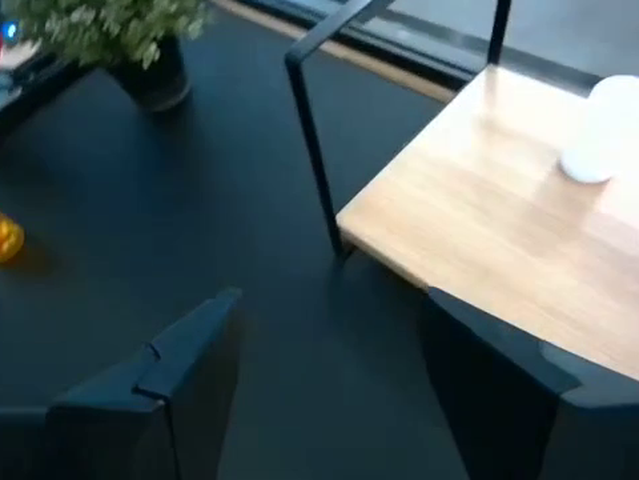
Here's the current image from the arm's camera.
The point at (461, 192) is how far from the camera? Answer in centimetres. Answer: roughly 30.2 centimetres
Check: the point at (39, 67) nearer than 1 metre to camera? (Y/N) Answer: Y
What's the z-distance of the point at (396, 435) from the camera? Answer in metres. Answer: roughly 0.270 metres
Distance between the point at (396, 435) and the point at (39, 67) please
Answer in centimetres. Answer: roughly 58.8 centimetres
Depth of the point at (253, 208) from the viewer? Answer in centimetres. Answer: roughly 38.3 centimetres
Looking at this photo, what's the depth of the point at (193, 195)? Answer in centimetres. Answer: roughly 40.3 centimetres
